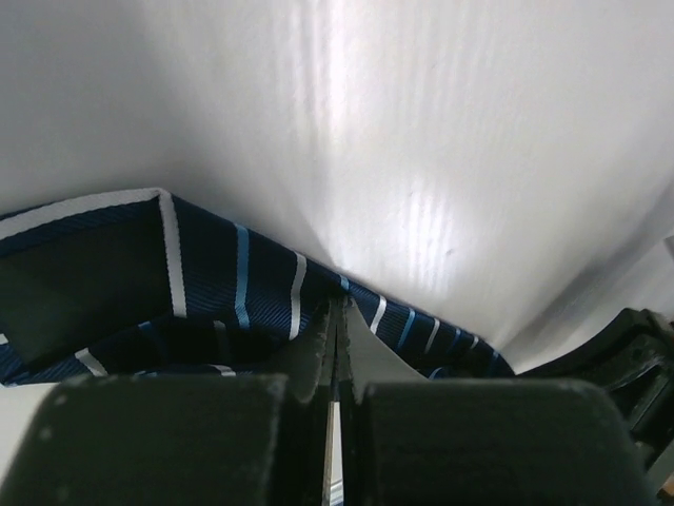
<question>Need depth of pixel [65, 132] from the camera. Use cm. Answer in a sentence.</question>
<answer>The depth is 7.7 cm.</answer>
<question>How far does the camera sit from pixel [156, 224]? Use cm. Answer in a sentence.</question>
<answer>It's roughly 9.7 cm from the lens.</answer>
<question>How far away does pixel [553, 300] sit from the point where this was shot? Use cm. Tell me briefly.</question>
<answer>Depth: 24.1 cm.</answer>
